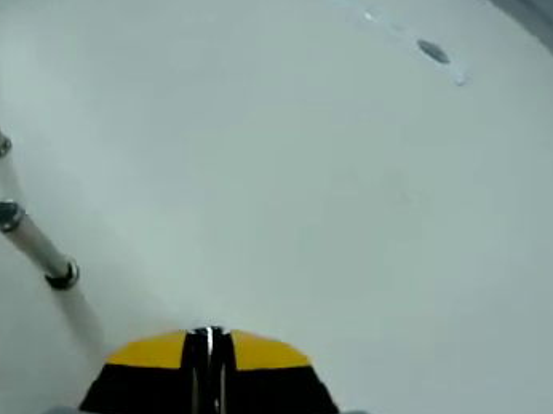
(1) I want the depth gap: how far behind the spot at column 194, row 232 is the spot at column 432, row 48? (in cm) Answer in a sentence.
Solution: Depth difference is 16.3 cm.
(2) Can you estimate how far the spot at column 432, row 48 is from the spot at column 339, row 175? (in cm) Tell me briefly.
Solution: roughly 24.3 cm
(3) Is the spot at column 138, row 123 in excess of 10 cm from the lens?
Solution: yes
